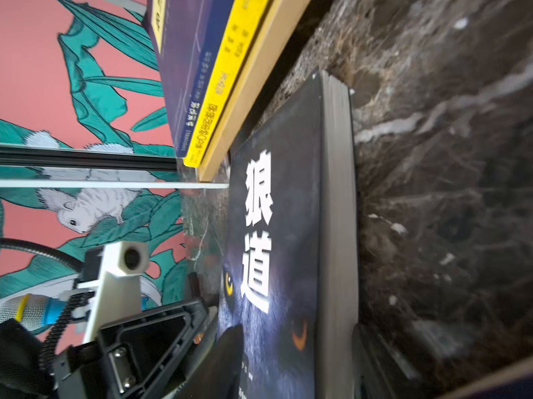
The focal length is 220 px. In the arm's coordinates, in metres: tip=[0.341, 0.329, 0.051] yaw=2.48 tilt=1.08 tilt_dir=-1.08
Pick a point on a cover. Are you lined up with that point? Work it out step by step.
Cover: pixel (271, 254)
Going straight down, the gripper lands at: (299, 333)
Offset right in the picture ~ -0.033 m
Offset up in the picture ~ 0.023 m
Picture right, in the arm's axes = (cos(yaw), sin(yaw)) = (cos(2.48), sin(2.48)) = (-0.789, 0.614)
Picture up, in the arm's axes = (-sin(yaw), cos(yaw)) = (-0.614, -0.789)
Move = offset right * picture right + offset up * picture up = -0.033 * (-0.789, 0.614) + 0.023 * (-0.614, -0.789) = (0.012, -0.038) m
Target = tip + move = (0.341, 0.329) + (0.012, -0.038) = (0.353, 0.291) m
Distance to move = sqrt(0.012**2 + (-0.038)**2) = 0.040 m
Lined up (within 0.02 m)? 0.040 >= 0.02, so no
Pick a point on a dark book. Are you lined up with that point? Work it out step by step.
Dark book: pixel (289, 266)
Going straight down, the gripper lands at: (299, 333)
Offset right in the picture ~ -0.014 m
Offset up in the picture ~ 0.022 m
Picture right, in the arm's axes = (cos(yaw), sin(yaw)) = (cos(2.48), sin(2.48)) = (-0.789, 0.614)
Picture up, in the arm's axes = (-sin(yaw), cos(yaw)) = (-0.614, -0.789)
Move = offset right * picture right + offset up * picture up = -0.014 * (-0.789, 0.614) + 0.022 * (-0.614, -0.789) = (-0.002, -0.026) m
Target = tip + move = (0.341, 0.329) + (-0.002, -0.026) = (0.339, 0.303) m
Distance to move = sqrt((-0.002)**2 + (-0.026)**2) = 0.026 m
Lined up (within 0.02 m)? 0.026 >= 0.02, so no
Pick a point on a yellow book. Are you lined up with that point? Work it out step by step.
Yellow book: pixel (238, 34)
Going straight down, the gripper lands at: (299, 333)
Offset right in the picture ~ -0.031 m
Offset up in the picture ~ 0.123 m
Picture right, in the arm's axes = (cos(yaw), sin(yaw)) = (cos(2.48), sin(2.48)) = (-0.789, 0.614)
Picture up, in the arm's axes = (-sin(yaw), cos(yaw)) = (-0.614, -0.789)
Move = offset right * picture right + offset up * picture up = -0.031 * (-0.789, 0.614) + 0.123 * (-0.614, -0.789) = (-0.051, -0.116) m
Target = tip + move = (0.341, 0.329) + (-0.051, -0.116) = (0.290, 0.213) m
Distance to move = sqrt((-0.051)**2 + (-0.116)**2) = 0.127 m
Lined up (within 0.02 m)? 0.127 >= 0.02, so no
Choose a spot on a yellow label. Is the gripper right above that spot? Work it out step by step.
Yellow label: pixel (158, 15)
Going straight down, the gripper lands at: (299, 333)
Offset right in the picture ~ -0.152 m
Offset up in the picture ~ 0.189 m
Picture right, in the arm's axes = (cos(yaw), sin(yaw)) = (cos(2.48), sin(2.48)) = (-0.789, 0.614)
Picture up, in the arm's axes = (-sin(yaw), cos(yaw)) = (-0.614, -0.789)
Move = offset right * picture right + offset up * picture up = -0.152 * (-0.789, 0.614) + 0.189 * (-0.614, -0.789) = (0.004, -0.242) m
Target = tip + move = (0.341, 0.329) + (0.004, -0.242) = (0.345, 0.087) m
Distance to move = sqrt(0.004**2 + (-0.242)**2) = 0.242 m
Lined up (within 0.02 m)? 0.242 >= 0.02, so no
